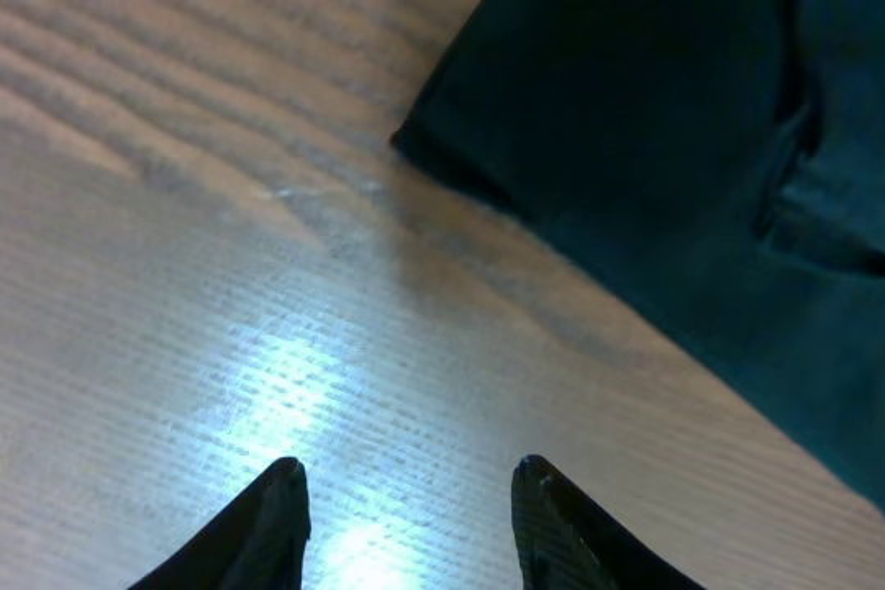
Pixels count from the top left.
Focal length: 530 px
How far is the black cloth at pixel (692, 131) laterally from where the fingertips are? Tell me briefly.
=> Probably 0.082 m right.
Given the wrist camera frame, should the end effector be moved up or down to point directly at the black cloth at pixel (692, 131)? Tell me briefly.
=> Up, as the camera sees it.
Report the distance the black cloth at pixel (692, 131) lies ahead of the fingertips along the gripper's heading. Tell me briefly.
=> 0.087 m.
